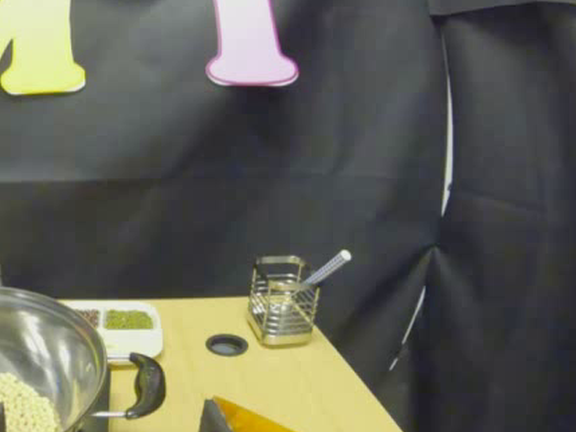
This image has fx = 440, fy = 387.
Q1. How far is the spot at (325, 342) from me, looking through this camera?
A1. 58cm

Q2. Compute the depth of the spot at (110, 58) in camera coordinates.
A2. 66cm

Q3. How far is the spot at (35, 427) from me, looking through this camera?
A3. 24cm

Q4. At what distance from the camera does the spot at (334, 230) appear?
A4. 86cm

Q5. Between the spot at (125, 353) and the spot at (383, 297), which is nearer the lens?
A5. The spot at (125, 353)

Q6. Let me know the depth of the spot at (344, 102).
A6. 82cm

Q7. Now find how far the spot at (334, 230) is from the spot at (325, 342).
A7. 33cm

